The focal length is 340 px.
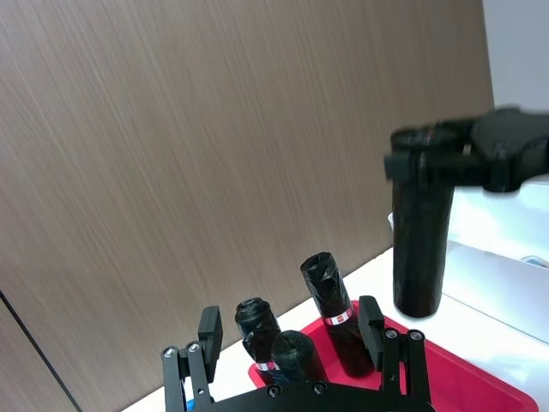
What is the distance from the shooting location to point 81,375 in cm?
48.6

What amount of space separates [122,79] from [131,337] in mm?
378

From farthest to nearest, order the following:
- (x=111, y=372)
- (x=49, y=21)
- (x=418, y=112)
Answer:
1. (x=418, y=112)
2. (x=111, y=372)
3. (x=49, y=21)

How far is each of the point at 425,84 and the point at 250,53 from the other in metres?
0.388

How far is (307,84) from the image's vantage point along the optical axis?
0.584m

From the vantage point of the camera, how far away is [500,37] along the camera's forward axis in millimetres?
736

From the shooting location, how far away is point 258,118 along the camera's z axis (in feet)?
1.820

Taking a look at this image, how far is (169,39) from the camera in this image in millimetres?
481

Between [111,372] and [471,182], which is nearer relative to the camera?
[471,182]

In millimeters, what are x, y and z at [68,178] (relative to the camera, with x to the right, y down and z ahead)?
(-279, -32, 450)

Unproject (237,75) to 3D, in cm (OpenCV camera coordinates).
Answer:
(-6.2, -19.7, 53.0)

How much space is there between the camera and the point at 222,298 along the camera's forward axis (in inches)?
22.33

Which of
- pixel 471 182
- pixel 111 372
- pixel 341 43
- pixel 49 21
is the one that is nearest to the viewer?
pixel 471 182

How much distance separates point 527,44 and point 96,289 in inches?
36.57

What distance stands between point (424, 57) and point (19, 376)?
0.869 m

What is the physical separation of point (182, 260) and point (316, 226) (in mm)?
247

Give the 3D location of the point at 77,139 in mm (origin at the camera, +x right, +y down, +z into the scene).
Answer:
(-266, -83, 449)

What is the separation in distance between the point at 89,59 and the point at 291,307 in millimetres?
508

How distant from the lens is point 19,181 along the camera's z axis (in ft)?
1.400

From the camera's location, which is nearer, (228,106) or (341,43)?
(228,106)

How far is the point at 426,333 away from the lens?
475mm

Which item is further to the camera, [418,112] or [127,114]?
[418,112]

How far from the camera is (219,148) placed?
53.3 cm
